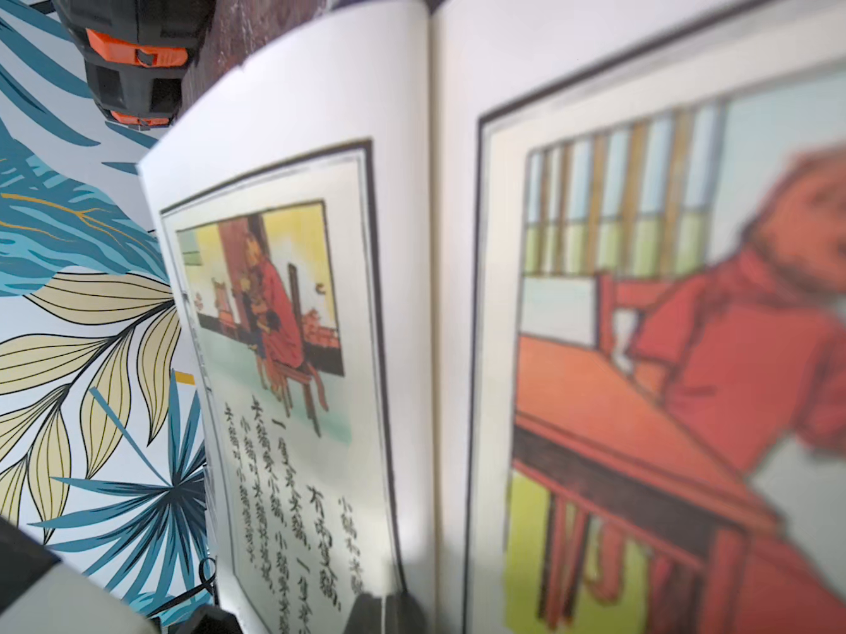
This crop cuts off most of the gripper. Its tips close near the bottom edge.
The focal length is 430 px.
**Question:** Lining up with the book near (583, 269) — what's the left/right and up/down move for the gripper? Round it. Say it as you would aloud.
**Answer:** right one inch, up three inches

